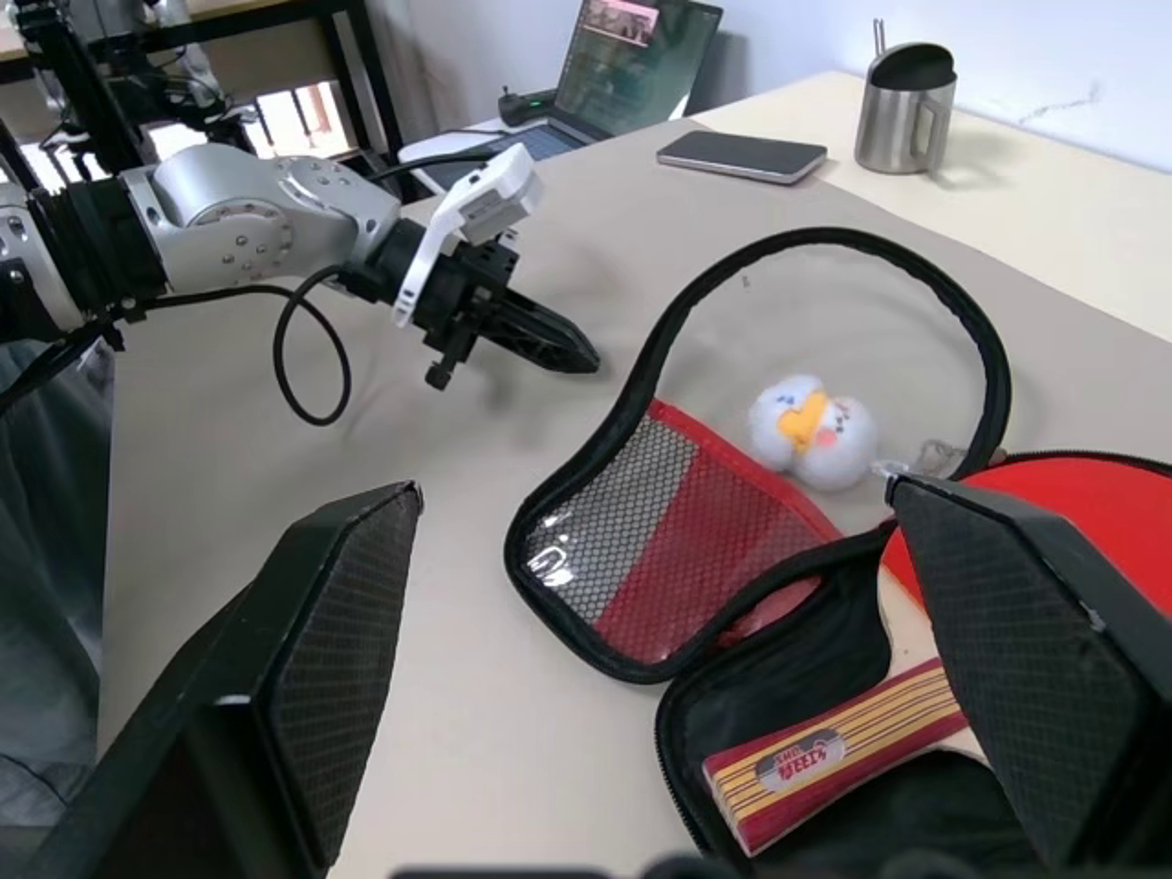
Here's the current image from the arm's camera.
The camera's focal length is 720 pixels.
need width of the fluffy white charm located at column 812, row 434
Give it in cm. I'd estimate 4 cm.
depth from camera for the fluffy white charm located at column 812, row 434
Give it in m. The depth is 0.34 m.
